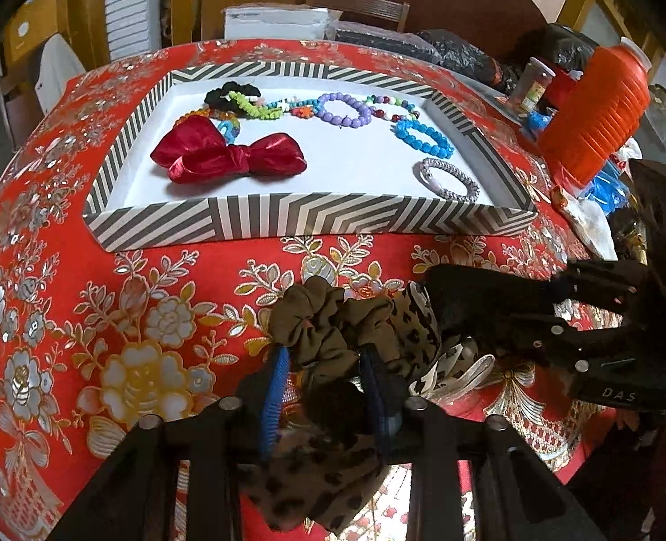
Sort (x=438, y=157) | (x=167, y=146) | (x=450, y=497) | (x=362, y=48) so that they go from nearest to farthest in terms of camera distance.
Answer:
(x=450, y=497)
(x=167, y=146)
(x=438, y=157)
(x=362, y=48)

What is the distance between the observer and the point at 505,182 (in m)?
0.216

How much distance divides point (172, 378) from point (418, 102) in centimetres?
38.9

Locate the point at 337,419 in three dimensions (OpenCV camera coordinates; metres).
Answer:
(0.002, 0.063, 0.104)

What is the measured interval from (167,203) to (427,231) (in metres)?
0.161

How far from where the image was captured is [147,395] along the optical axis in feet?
0.327

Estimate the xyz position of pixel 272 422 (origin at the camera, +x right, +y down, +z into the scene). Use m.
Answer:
(-0.019, 0.049, 0.077)

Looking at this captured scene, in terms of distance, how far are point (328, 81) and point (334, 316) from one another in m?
0.281

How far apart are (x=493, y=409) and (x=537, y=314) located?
0.208 ft

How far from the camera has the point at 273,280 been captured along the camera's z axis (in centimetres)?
14.5

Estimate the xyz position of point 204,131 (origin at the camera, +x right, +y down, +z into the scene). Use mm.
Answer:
(-86, -95, 154)

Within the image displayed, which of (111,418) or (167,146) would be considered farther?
(167,146)

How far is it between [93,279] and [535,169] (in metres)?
0.543

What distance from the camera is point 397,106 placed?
294mm

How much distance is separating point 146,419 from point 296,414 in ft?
0.227

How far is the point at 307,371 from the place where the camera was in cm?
11.3

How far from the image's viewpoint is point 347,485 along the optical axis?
84 millimetres

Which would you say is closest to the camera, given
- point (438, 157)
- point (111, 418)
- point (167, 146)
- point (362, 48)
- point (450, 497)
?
point (450, 497)

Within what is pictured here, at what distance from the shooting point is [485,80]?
68.2 centimetres

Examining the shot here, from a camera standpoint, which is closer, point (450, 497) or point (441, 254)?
point (450, 497)

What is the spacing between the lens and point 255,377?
0.296ft

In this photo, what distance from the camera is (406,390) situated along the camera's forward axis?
0.279ft
